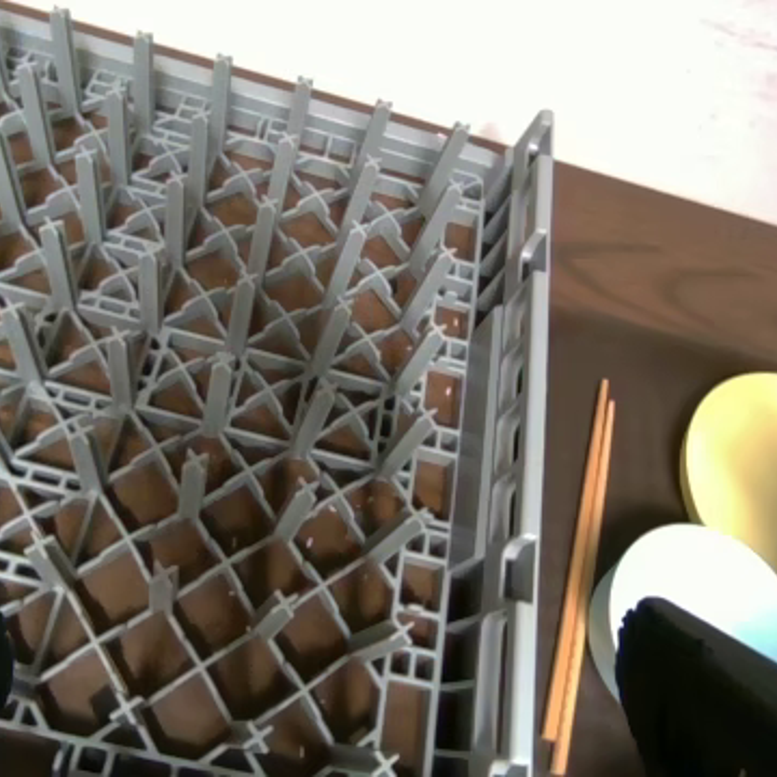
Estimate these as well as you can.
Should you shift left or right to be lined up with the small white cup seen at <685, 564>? right
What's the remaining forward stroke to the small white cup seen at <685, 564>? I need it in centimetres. 24.7
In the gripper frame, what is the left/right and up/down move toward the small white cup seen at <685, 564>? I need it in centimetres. 22.0 to the right, 19.6 down
